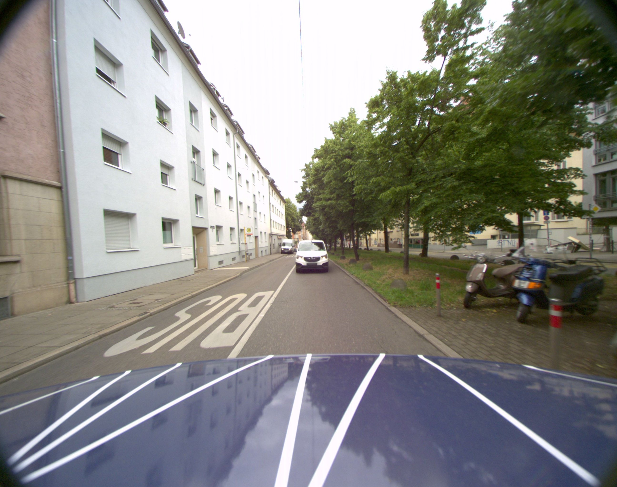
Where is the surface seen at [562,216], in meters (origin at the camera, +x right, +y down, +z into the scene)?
(8.55, -1.01, 7.32)

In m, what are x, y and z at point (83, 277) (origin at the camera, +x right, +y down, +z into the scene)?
(-6.73, 0.93, 6.45)

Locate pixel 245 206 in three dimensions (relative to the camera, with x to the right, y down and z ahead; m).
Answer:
(-6.81, -4.18, 22.85)

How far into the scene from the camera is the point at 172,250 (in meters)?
10.6

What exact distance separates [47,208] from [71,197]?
0.60 metres

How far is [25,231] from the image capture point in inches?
216

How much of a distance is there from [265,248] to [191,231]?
19.7 m

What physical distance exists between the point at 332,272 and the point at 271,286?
4251 millimetres

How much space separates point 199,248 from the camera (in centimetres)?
1410

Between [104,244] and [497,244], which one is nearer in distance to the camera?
[104,244]

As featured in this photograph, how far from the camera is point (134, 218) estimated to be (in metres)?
8.46

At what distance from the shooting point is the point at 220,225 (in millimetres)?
16371

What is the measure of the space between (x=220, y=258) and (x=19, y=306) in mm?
10926

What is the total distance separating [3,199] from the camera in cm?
512

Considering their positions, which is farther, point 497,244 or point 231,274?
point 497,244

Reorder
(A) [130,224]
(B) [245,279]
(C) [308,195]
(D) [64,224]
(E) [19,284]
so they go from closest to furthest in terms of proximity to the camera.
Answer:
(E) [19,284], (D) [64,224], (A) [130,224], (B) [245,279], (C) [308,195]

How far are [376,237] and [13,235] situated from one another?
62.7 m

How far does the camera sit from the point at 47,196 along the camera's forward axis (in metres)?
5.94

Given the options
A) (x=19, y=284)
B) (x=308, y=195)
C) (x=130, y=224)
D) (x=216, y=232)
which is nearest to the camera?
(x=19, y=284)

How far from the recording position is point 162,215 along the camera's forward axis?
10031 mm

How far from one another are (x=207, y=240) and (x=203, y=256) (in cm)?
107

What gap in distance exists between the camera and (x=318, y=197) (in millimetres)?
21267
